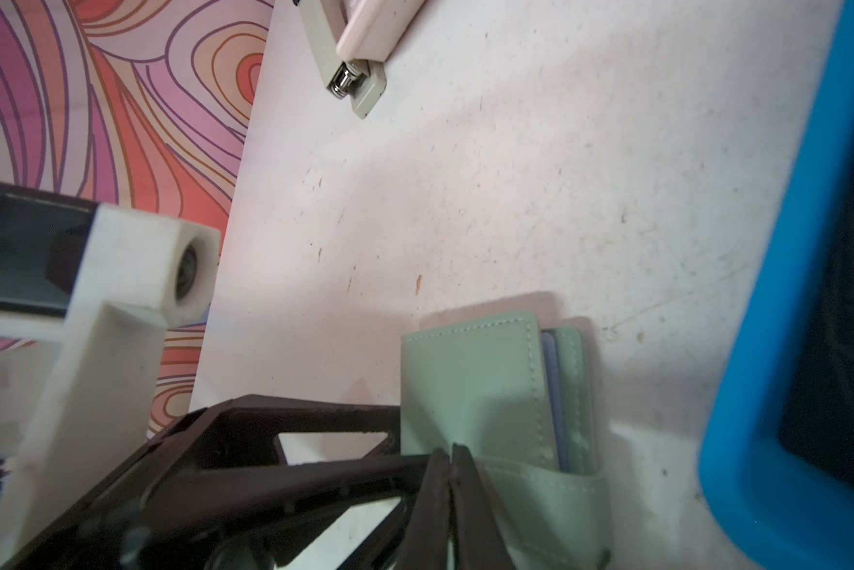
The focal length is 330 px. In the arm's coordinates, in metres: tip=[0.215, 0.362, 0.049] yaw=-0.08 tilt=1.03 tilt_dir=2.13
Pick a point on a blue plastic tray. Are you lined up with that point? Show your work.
Blue plastic tray: pixel (802, 522)
Going straight down, the gripper lands at: (483, 453)
Error right in the image ≈ 0.073 m
Error up in the image ≈ 0.001 m
Image right, in the arm's axes = (cos(yaw), sin(yaw)) = (cos(-0.08), sin(-0.08)) = (0.997, -0.080)
Image up, in the arm's axes = (-sin(yaw), cos(yaw)) = (0.080, 0.997)
Move = error right × image right + error up × image up = 0.073 × (0.997, -0.080) + 0.001 × (0.080, 0.997) = (0.073, -0.005) m
Target = tip + move = (0.215, 0.362) + (0.073, -0.005) = (0.288, 0.357) m
Distance to move = √(0.073² + (-0.005)²) = 0.073 m
Lined up (within 0.02 m)? 0.073 ≥ 0.02, so no
